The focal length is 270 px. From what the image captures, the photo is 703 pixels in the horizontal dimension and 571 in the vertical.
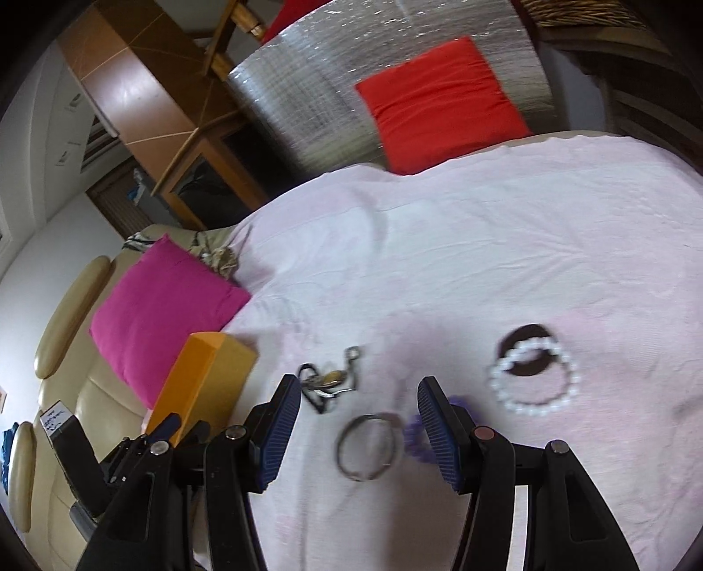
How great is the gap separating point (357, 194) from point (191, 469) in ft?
1.717

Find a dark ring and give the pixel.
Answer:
[527, 351]

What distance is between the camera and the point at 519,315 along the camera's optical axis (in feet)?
0.656

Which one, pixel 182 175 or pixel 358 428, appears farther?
pixel 182 175

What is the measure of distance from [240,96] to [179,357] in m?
0.924

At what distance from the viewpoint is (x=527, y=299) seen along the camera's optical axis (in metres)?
0.204

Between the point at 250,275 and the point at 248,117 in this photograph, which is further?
the point at 248,117

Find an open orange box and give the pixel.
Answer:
(202, 382)

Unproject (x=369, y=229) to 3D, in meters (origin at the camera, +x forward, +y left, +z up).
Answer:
(0.431, -0.023, 0.132)

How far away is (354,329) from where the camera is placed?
309 millimetres

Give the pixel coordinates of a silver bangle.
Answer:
(367,447)

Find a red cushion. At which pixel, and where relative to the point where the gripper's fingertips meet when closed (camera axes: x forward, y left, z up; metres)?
(439, 101), offset (0.394, -0.216, 0.577)

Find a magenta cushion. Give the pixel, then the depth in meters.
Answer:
(167, 307), 0.503 meters

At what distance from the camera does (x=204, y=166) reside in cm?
75.1

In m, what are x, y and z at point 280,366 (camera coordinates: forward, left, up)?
(0.342, 0.100, -0.076)

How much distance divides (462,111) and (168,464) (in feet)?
2.539

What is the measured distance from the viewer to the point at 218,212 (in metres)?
0.931

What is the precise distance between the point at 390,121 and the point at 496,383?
724mm

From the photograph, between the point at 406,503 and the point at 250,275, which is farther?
the point at 250,275

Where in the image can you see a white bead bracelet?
(533,380)

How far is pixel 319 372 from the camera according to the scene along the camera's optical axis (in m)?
0.303

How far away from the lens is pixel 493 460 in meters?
0.062

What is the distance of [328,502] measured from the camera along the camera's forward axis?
0.191m
